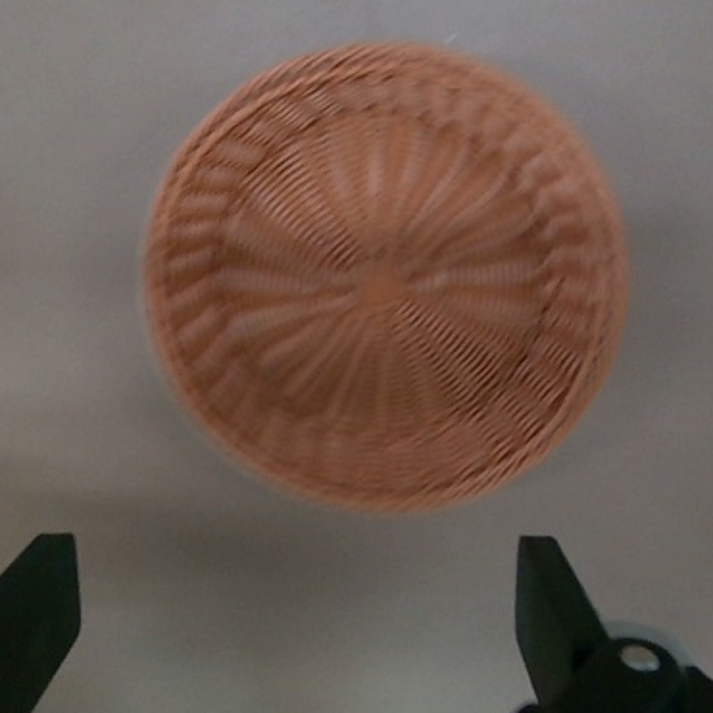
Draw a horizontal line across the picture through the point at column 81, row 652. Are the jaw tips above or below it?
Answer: above
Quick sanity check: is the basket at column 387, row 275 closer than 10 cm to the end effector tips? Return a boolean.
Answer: false
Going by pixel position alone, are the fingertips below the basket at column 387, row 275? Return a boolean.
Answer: true
